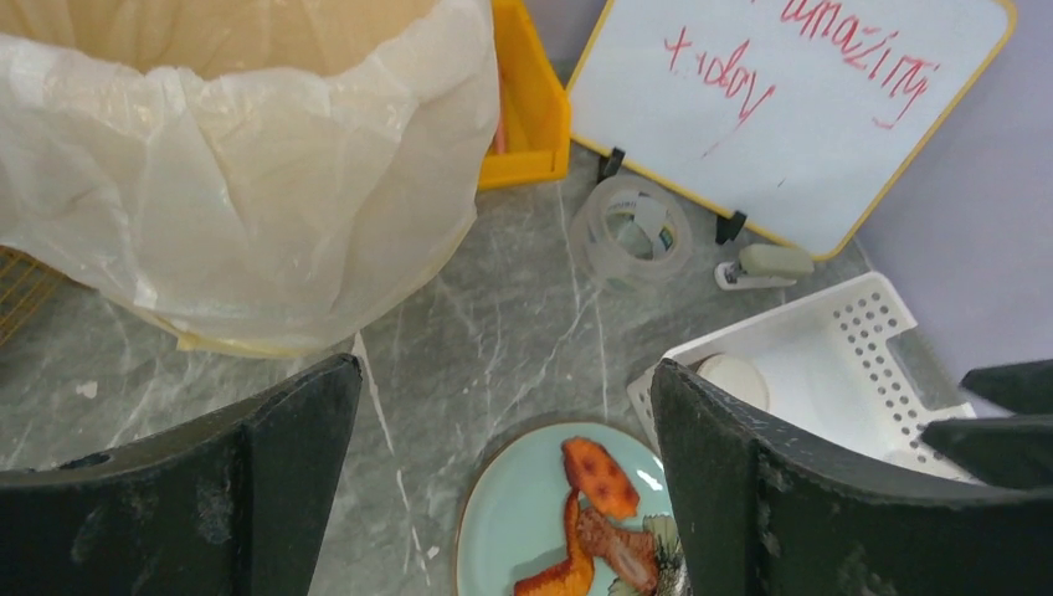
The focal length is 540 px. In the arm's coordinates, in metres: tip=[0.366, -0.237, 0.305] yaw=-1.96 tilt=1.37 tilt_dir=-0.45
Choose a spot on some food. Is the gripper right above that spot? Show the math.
Food: at (597, 477)
Where the gripper would land: (390, 493)
Error right in the image: about 0.154 m
Error up in the image: about 0.017 m
Image right, in the arm's axes = (cos(yaw), sin(yaw)) = (cos(-1.96), sin(-1.96)) = (-0.379, -0.925)
Image up, in the arm's axes = (-sin(yaw), cos(yaw)) = (0.925, -0.379)
Move = error right * image right + error up * image up = 0.154 * (-0.379, -0.925) + 0.017 * (0.925, -0.379) = (-0.043, -0.149) m
Goal = tip + move = (0.366, -0.237) + (-0.043, -0.149) = (0.323, -0.386) m
Distance to move = sqrt((-0.043)^2 + (-0.149)^2) = 0.155 m
Lined up (within 0.02 m)? 0.155 >= 0.02, so no
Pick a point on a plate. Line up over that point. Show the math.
Plate: at (509, 533)
Where the gripper would land: (390, 493)
Error right in the image: about 0.091 m
Error up in the image: about -0.024 m
Image right, in the arm's axes = (cos(yaw), sin(yaw)) = (cos(-1.96), sin(-1.96)) = (-0.379, -0.925)
Image up, in the arm's axes = (-sin(yaw), cos(yaw)) = (0.925, -0.379)
Move = error right * image right + error up * image up = 0.091 * (-0.379, -0.925) + (-0.024) * (0.925, -0.379) = (-0.057, -0.075) m
Goal = tip + move = (0.366, -0.237) + (-0.057, -0.075) = (0.309, -0.312) m
Distance to move = sqrt((-0.057)^2 + (-0.075)^2) = 0.094 m
Lined up to begin with (within 0.02 m)? 0.094 >= 0.02, so no
